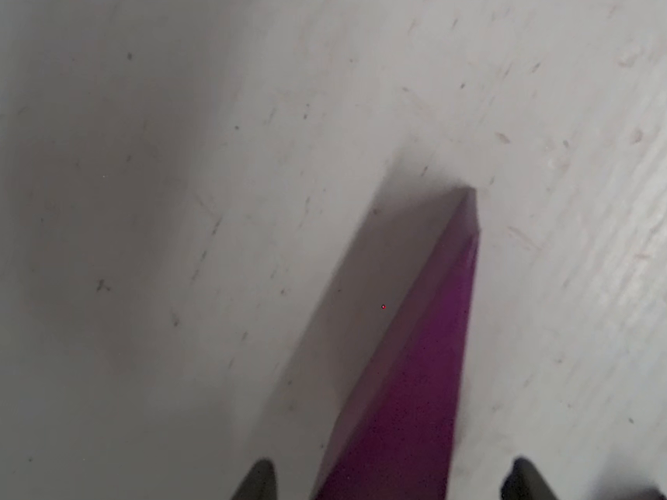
Prompt: Work out how far the spot at 566,291 is from the camera's viewpoint.
Response: About 10.4 cm

Prompt: Looking at this photo, what's the depth of the spot at 193,154?
Response: About 11.3 cm

Prompt: Camera distance of the spot at 579,394?
Response: About 11.0 cm

Prompt: What depth does the camera see the spot at 476,452 at?
Response: About 12.0 cm

Prompt: Camera-to-spot at 92,105 range?
Response: About 11.5 cm

Prompt: What's the z-distance of the spot at 598,178 from the camera?
Response: About 9.5 cm

Prompt: Straight-line distance, the spot at 476,452 to the spot at 579,394?
Response: About 2.6 cm

